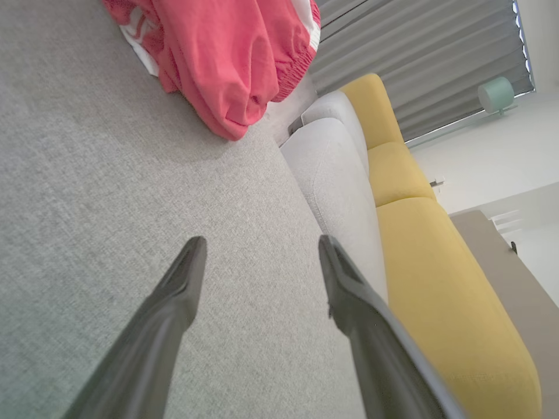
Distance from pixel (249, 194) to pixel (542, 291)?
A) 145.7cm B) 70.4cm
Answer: A)
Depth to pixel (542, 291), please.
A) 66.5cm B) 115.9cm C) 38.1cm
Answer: B)
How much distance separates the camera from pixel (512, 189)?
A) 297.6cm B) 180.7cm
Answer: B)
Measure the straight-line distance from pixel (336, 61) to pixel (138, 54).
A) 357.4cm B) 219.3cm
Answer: A)
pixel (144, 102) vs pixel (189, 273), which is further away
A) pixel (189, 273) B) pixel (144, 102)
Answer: B)
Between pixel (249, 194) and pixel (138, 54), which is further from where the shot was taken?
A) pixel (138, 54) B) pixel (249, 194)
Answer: B)
